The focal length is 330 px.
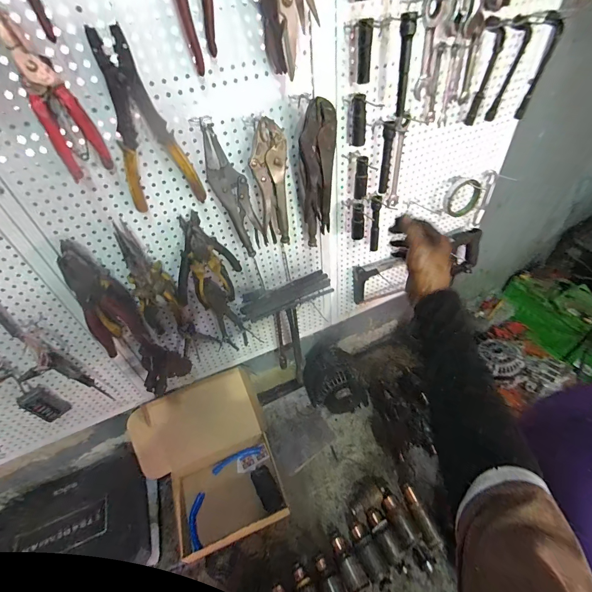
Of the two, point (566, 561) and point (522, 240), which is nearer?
point (566, 561)

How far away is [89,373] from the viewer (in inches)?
27.47

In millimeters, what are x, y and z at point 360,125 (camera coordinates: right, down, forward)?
(111, -293, 566)

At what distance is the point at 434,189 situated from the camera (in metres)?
0.792

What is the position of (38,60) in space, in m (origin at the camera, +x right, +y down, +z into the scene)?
(-0.276, -0.253, 0.352)

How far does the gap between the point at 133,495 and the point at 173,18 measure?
1.041m

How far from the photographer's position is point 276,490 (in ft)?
2.957

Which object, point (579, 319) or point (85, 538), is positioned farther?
point (579, 319)

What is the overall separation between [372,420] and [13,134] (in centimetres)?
102.8

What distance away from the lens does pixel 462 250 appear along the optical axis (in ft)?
3.138

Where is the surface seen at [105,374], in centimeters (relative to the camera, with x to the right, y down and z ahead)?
(-42.4, 17.5, 72.9)

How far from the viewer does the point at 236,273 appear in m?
0.696

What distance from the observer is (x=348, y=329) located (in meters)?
1.102

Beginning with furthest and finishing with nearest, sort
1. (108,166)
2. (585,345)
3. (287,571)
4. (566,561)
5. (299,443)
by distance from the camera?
(585,345), (299,443), (287,571), (108,166), (566,561)

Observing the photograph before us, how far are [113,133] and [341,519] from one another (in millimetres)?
968

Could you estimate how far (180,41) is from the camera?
42.2cm

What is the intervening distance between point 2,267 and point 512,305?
5.066 ft

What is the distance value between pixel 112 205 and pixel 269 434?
30.79 inches

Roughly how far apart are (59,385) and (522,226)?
4.939ft

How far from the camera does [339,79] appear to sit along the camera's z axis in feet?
1.753

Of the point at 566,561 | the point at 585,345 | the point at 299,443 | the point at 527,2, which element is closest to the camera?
the point at 566,561

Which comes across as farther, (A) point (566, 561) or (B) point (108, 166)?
(B) point (108, 166)

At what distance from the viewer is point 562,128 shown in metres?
1.050
